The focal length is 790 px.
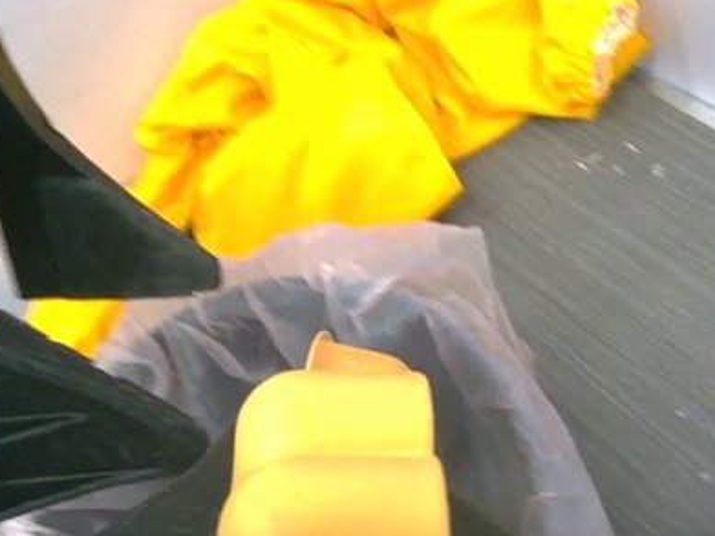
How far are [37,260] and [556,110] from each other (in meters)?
0.484

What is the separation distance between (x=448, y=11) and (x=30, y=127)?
0.468 m

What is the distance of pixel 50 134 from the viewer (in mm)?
265

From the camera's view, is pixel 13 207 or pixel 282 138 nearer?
pixel 13 207

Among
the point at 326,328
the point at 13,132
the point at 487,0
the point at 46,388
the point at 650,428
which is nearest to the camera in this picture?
the point at 46,388

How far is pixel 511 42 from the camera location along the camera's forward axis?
0.649m

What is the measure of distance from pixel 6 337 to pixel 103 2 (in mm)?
580

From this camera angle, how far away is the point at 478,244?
348mm

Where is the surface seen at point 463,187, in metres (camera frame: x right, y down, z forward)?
(0.088, -0.066, 0.671)

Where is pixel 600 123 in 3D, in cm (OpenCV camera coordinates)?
(19.7, -11.6, 65.9)

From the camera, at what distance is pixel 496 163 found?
67.1 cm

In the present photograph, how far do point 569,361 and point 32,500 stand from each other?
43.3 centimetres

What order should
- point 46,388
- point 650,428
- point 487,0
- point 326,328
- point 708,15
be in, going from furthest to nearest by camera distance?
point 487,0, point 708,15, point 650,428, point 326,328, point 46,388

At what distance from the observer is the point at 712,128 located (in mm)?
624

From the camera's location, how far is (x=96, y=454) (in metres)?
0.201

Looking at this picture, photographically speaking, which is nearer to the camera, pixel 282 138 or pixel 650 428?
pixel 650 428

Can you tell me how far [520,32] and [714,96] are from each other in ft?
0.520

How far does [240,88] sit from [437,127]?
174mm

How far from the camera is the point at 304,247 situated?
0.345 metres

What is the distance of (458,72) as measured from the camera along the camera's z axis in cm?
67.6

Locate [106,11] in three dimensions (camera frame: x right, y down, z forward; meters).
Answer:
(-0.219, -0.222, 0.698)

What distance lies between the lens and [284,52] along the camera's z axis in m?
0.675
